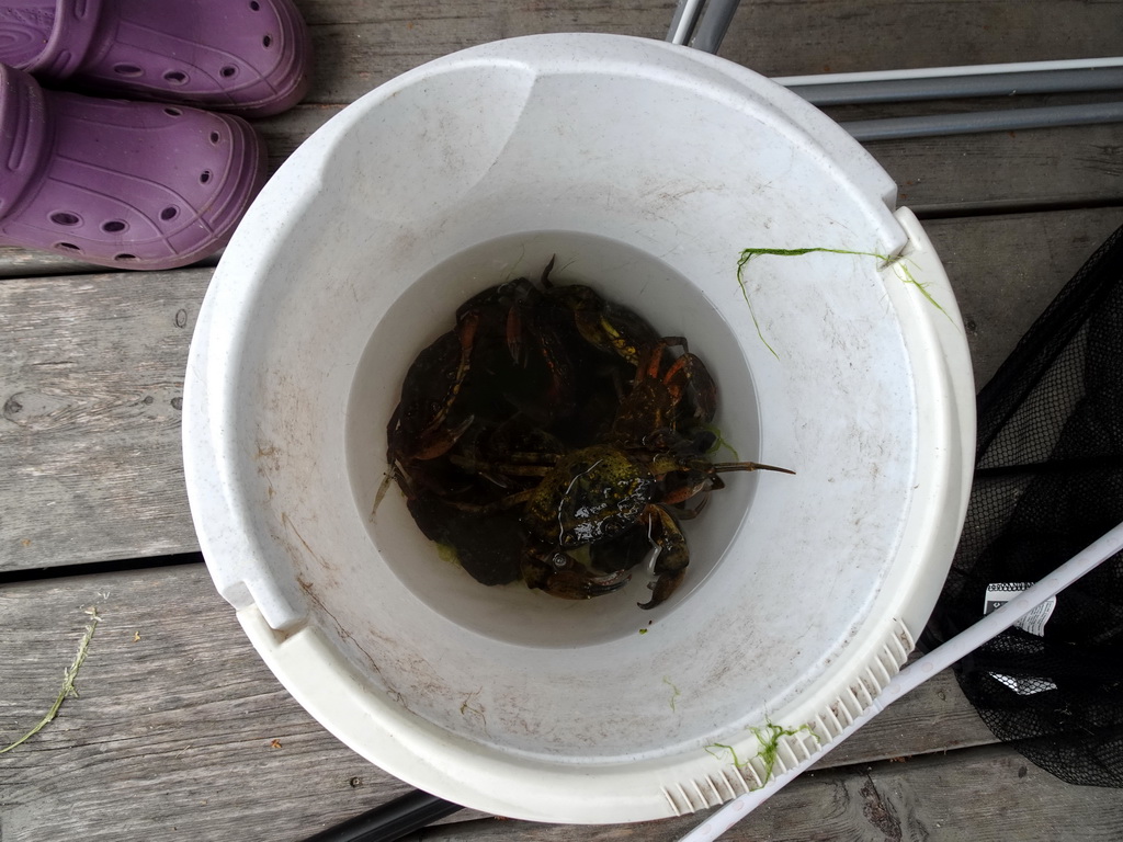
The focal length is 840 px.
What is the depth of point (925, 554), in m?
0.287
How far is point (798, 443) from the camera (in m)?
0.371
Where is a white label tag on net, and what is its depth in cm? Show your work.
Location: (1025, 625)
Edge pixels: (1012, 581), (1033, 693)
Span in the image = sqrt((1033 - 1012)^2 + (693 - 581)^2) = 114 px
Actual span: about 5.6 cm
Depth = focal length * actual span / span in the image = 840 * 5.6 / 114 = 41.3 cm
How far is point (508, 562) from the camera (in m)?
0.418
